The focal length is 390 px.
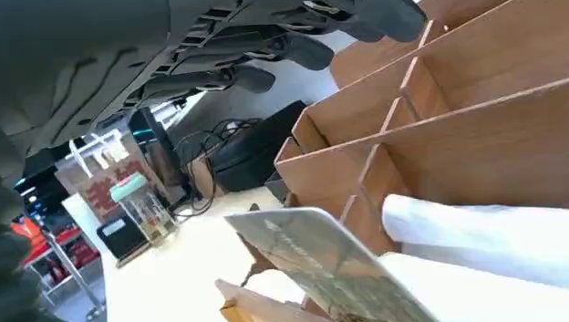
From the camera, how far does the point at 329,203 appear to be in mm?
222

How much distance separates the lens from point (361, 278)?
0.254ft

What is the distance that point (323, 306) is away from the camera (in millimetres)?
115

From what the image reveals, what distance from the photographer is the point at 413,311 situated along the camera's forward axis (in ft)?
0.241

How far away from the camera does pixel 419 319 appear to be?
74mm

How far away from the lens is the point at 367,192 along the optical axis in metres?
0.156

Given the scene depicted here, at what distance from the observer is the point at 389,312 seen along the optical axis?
83 millimetres

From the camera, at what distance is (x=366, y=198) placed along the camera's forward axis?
6.11 inches

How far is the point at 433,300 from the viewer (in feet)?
0.375
